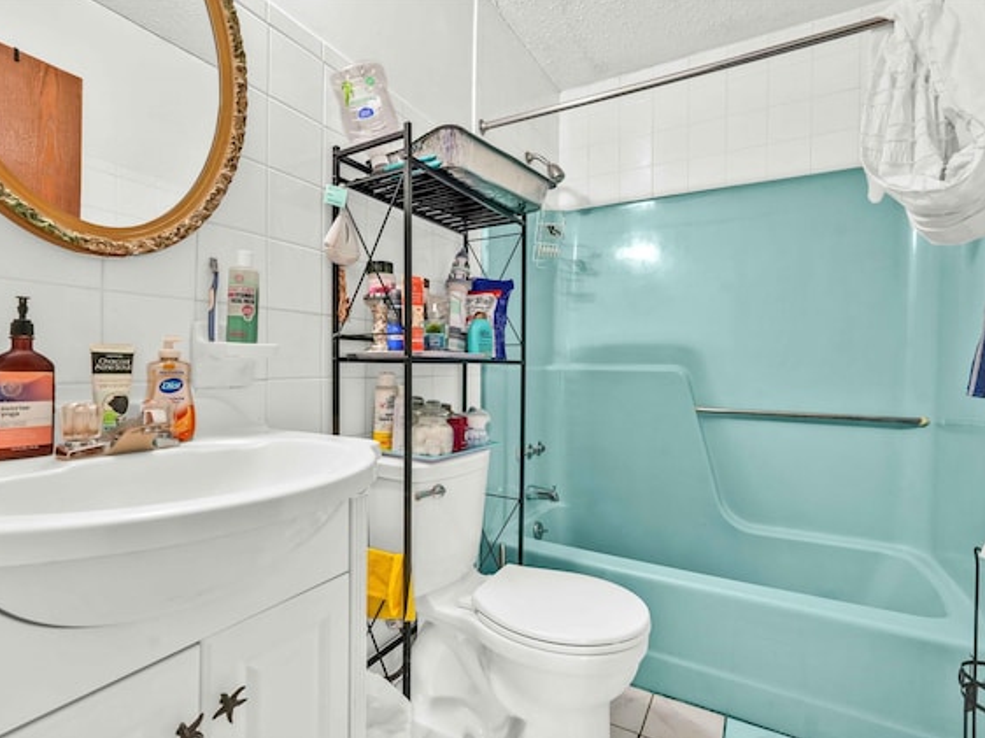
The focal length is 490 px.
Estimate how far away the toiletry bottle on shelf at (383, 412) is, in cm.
119.3
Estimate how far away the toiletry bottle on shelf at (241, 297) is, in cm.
89.7
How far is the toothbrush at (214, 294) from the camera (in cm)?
89.0
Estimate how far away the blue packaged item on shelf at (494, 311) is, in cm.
147.8
